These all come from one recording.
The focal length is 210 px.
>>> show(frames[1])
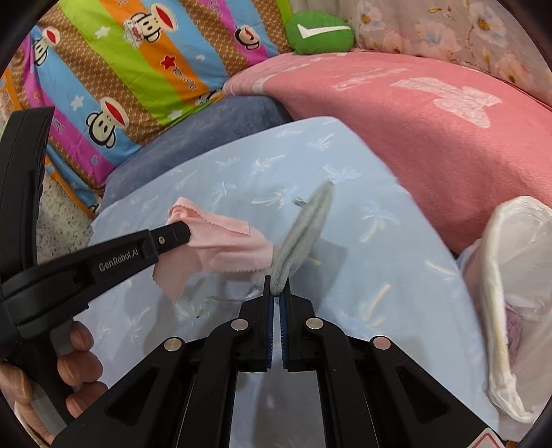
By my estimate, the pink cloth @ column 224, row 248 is 17cm from the camera.
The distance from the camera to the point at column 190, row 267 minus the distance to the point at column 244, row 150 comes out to -20cm.
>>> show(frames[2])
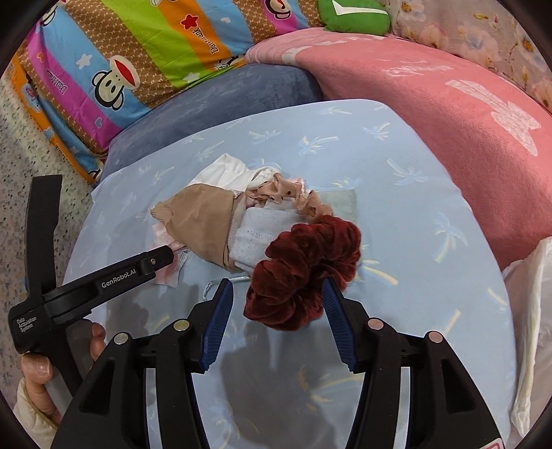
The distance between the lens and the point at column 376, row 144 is 23cm.
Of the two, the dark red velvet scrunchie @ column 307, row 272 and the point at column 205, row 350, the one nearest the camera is the point at column 205, row 350.
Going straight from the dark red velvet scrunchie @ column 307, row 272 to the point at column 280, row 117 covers 29cm.
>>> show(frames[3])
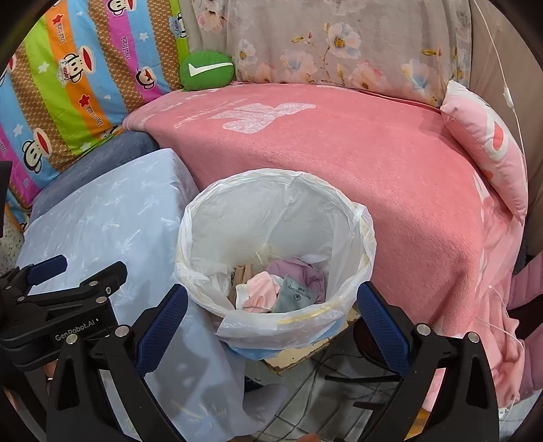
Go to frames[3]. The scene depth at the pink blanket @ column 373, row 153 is 32cm.
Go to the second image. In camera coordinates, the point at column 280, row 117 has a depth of 31cm.
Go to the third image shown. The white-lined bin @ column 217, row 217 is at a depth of 33cm.
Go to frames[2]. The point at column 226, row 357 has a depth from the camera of 14cm.
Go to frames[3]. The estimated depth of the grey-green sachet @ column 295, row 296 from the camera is 37cm.
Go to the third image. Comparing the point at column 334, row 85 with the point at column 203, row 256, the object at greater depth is the point at column 334, row 85.
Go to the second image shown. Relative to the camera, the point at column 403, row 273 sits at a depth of 14cm.
